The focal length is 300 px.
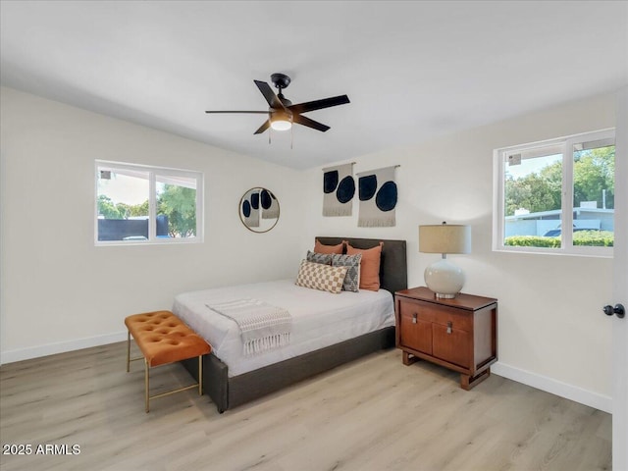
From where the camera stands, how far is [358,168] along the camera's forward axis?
411cm

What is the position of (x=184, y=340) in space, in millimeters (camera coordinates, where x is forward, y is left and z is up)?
(2273, 963, -787)

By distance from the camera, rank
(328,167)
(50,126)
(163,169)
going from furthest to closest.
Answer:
(328,167)
(163,169)
(50,126)

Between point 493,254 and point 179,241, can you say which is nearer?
point 493,254

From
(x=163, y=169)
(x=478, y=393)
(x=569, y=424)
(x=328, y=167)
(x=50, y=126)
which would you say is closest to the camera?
(x=569, y=424)

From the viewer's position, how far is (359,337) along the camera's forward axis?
9.91ft

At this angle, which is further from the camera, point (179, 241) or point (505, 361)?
point (179, 241)

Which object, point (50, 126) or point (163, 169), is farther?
point (163, 169)

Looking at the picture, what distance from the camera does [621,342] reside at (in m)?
1.38

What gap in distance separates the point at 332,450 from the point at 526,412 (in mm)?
1466

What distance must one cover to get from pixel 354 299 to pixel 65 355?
9.94 feet

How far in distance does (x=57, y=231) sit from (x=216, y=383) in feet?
8.15

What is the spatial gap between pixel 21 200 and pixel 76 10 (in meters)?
2.08

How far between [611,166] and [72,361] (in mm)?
4973

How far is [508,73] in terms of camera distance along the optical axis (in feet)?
6.70

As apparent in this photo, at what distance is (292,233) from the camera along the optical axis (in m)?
5.00

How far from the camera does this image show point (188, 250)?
4.00 m

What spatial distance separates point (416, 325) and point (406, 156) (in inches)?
74.9

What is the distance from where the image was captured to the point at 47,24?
80.8 inches

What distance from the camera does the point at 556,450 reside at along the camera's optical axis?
5.97ft

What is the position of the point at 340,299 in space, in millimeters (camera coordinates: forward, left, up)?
(3076, -273, -649)

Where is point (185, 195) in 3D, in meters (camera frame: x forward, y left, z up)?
(4.06, 1.71, 0.53)

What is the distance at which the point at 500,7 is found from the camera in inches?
60.6
